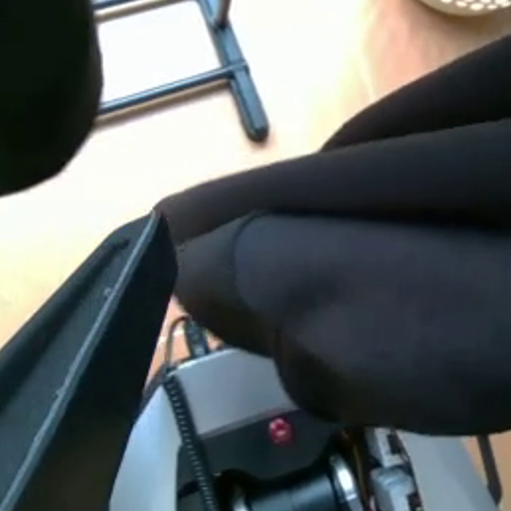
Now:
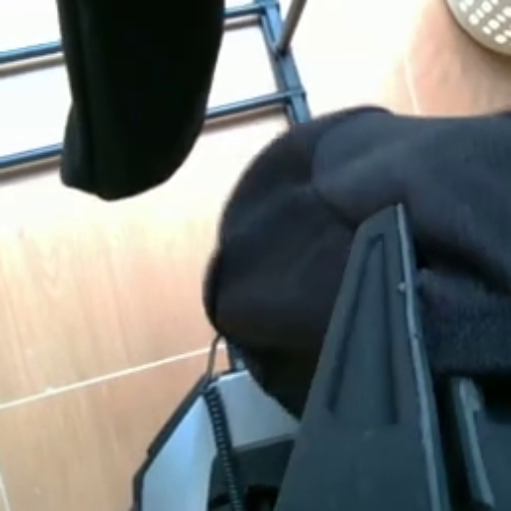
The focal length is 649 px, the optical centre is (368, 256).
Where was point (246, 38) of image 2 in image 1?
[183, 13]
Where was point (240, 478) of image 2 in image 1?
[209, 464]
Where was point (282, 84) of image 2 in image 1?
[223, 58]
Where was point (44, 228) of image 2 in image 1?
out of view
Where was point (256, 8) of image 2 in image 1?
out of view
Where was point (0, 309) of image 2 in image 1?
out of view
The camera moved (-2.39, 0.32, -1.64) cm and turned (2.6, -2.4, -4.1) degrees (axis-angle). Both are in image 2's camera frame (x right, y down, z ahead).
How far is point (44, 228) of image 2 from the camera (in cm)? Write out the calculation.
Match in image 1: out of view, so can't triangulate
Depth by eye ≈ 102.0 cm
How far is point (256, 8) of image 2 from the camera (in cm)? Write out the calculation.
Match in image 1: out of view, so can't triangulate
Depth by eye ≈ 108.8 cm
